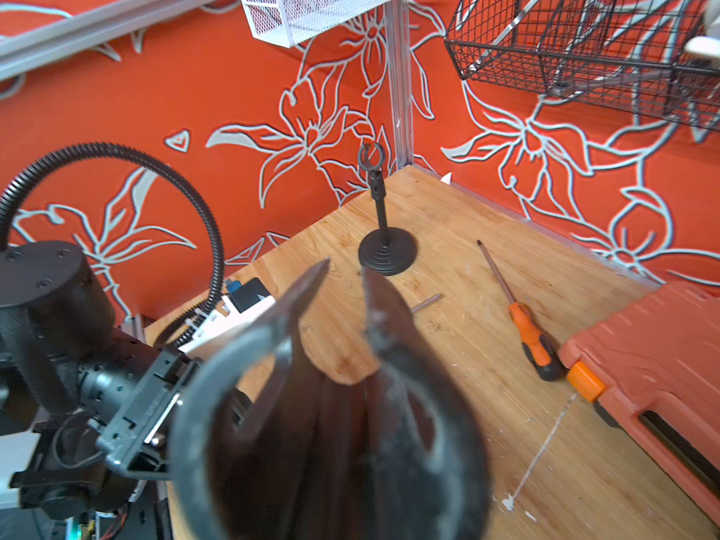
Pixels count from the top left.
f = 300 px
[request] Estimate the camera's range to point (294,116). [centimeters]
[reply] 61.2cm
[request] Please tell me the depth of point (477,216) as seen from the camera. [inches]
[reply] 25.0in
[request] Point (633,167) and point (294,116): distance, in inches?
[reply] 22.5in
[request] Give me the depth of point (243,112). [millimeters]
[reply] 550mm
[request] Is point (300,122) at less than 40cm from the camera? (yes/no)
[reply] No
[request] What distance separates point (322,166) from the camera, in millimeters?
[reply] 711mm
